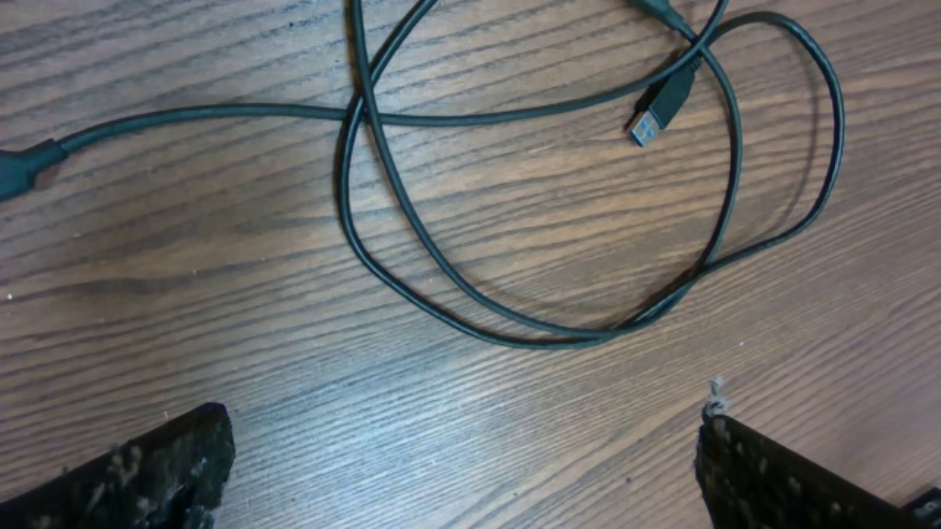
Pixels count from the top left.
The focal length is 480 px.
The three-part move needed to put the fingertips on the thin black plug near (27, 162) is 14.0 centimetres left, 3.6 centimetres up and 7.8 centimetres forward.
